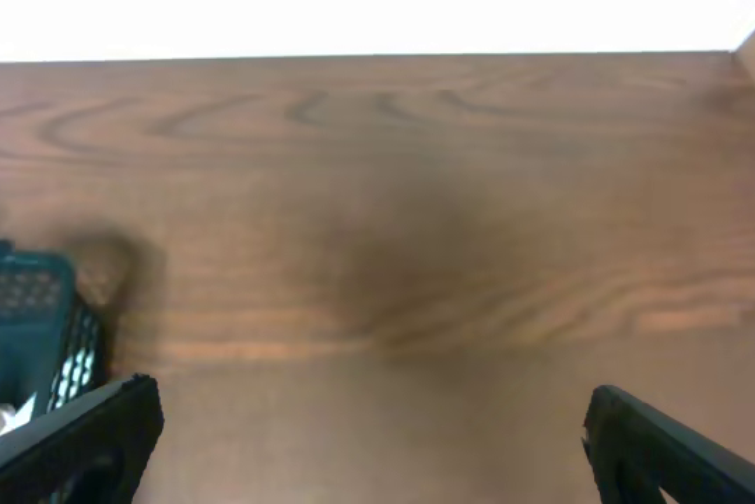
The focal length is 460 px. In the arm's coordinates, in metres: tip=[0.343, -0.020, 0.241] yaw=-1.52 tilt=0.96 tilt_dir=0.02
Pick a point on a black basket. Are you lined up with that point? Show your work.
Black basket: pixel (17, 322)
Going straight down, the gripper lands at: (356, 486)
Offset right in the picture ≈ -0.258 m
Offset up in the picture ≈ 0.106 m
Picture right, in the arm's axes = (cos(yaw), sin(yaw)) = (cos(-1.52), sin(-1.52)) = (0.051, -0.999)
Picture up, in the arm's axes = (-sin(yaw), cos(yaw)) = (0.999, 0.051)
Move = offset right × picture right + offset up × picture up = -0.258 × (0.051, -0.999) + 0.106 × (0.999, 0.051) = (0.093, 0.263) m
New position = tip + move = (0.343, -0.020) + (0.093, 0.263) = (0.436, 0.243) m
Length of the move = √(0.093² + 0.263²) = 0.279 m
Lined up (within 0.02 m)? 0.279 ≥ 0.02, so no
